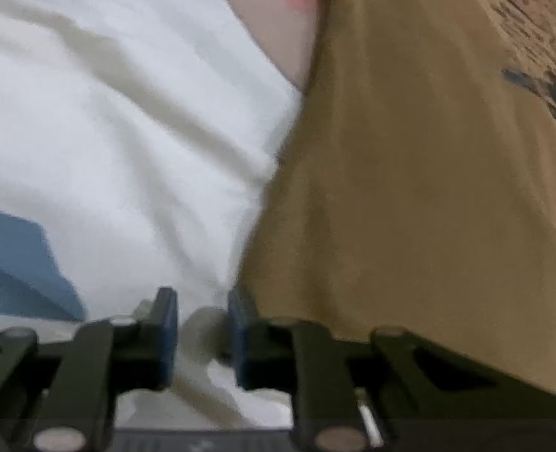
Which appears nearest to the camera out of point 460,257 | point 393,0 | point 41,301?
point 41,301

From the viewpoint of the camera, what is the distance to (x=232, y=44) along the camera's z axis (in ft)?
0.68

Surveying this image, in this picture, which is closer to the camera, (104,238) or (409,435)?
(409,435)

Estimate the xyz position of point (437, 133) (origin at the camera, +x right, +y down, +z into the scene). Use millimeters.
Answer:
(92, -50, 258)

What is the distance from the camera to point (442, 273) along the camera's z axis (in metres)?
0.23

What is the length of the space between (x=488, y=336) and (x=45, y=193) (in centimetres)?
22.7

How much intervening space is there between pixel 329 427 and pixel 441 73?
0.860 feet

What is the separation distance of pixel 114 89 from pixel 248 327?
0.12 metres

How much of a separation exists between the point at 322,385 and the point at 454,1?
1.092ft

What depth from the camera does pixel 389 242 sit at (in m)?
0.22

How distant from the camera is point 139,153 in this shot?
6.82 inches

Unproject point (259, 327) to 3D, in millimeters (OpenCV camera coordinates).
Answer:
(-4, 24, 111)

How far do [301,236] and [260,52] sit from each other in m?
0.09

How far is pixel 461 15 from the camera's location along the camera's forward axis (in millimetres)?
317

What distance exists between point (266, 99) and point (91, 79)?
7.8 cm

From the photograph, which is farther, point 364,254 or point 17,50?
point 364,254

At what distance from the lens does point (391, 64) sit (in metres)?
0.25

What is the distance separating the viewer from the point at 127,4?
0.19 metres

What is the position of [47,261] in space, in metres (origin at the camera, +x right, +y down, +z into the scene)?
(-0.076, 0.013, 0.146)

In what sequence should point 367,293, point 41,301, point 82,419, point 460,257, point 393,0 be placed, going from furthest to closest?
point 393,0
point 460,257
point 367,293
point 41,301
point 82,419

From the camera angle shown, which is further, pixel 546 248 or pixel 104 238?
pixel 546 248

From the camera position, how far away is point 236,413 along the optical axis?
0.17 metres

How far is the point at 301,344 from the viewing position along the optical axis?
97mm
